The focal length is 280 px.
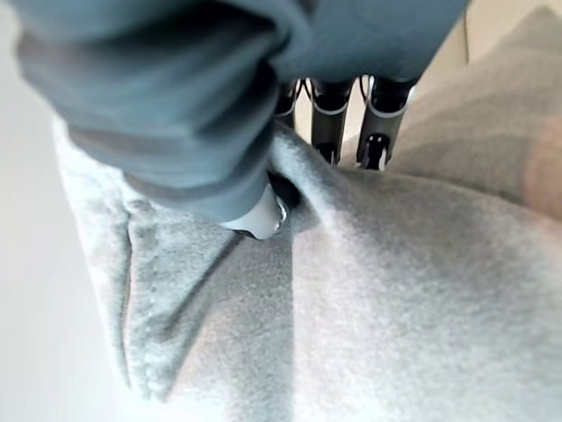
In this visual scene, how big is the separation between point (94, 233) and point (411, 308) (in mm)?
120

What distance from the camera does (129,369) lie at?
4.24 inches

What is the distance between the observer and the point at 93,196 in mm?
105

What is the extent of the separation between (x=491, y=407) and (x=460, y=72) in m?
0.18

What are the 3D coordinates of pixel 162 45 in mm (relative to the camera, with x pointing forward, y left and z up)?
(43, 16, 28)

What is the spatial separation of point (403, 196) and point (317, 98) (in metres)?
0.06

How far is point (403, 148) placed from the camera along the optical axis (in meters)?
0.16

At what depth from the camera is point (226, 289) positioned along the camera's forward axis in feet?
0.35

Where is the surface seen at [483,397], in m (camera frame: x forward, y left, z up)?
(0.086, -0.067, -0.054)

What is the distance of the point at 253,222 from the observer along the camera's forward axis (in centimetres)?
9.7

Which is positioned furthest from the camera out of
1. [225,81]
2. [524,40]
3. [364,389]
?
[524,40]

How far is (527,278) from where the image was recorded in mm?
93

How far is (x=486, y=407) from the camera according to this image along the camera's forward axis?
0.09m

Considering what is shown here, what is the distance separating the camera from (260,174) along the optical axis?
83 mm

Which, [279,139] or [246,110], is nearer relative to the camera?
[246,110]

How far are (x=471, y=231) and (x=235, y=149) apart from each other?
3.72 inches

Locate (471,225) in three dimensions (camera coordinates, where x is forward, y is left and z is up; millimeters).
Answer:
(106, -77, 0)

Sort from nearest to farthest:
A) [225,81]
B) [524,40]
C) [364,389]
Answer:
1. [225,81]
2. [364,389]
3. [524,40]

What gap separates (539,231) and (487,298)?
3.2 cm

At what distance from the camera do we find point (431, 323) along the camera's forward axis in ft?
0.32

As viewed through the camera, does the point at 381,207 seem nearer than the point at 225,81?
No

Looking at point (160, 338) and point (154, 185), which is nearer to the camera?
point (154, 185)

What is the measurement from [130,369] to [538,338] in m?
0.14
